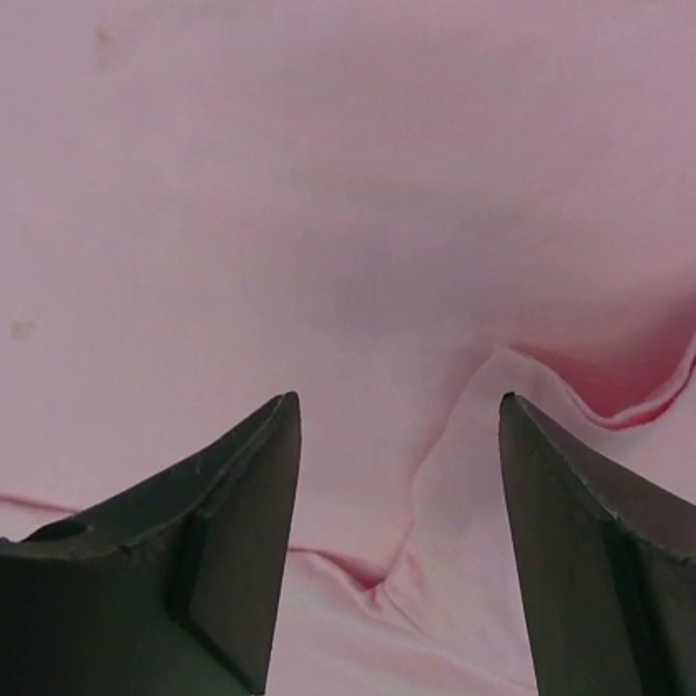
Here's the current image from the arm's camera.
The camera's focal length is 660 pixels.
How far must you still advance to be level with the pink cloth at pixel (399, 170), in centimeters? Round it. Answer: Estimated 7 centimeters.
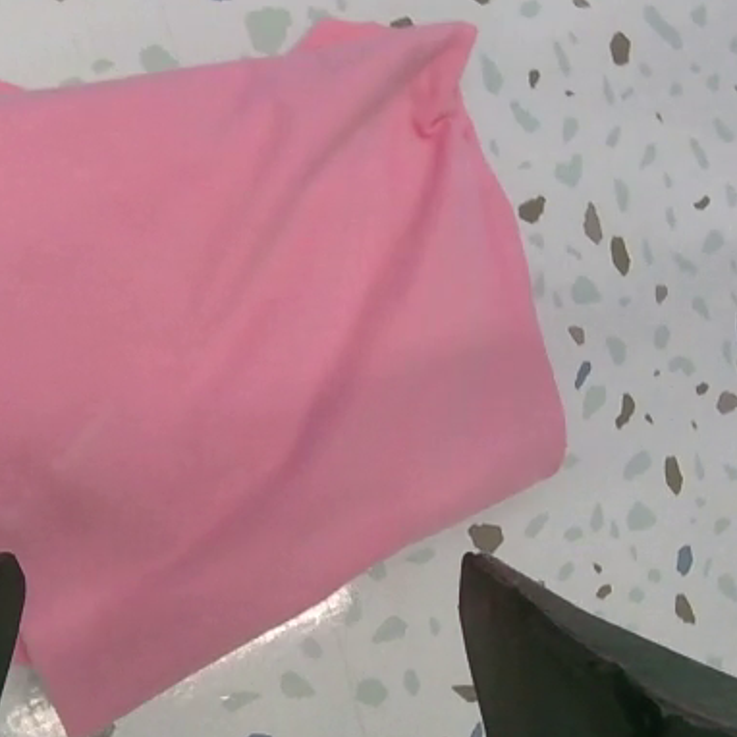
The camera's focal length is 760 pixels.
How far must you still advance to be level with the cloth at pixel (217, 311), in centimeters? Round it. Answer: Estimated 14 centimeters.
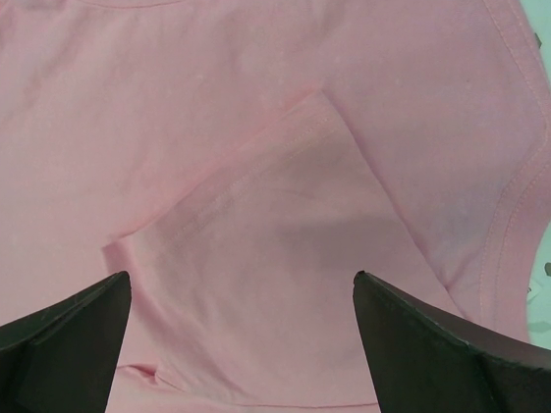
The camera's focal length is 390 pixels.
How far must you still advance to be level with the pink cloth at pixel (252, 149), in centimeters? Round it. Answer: Estimated 9 centimeters.
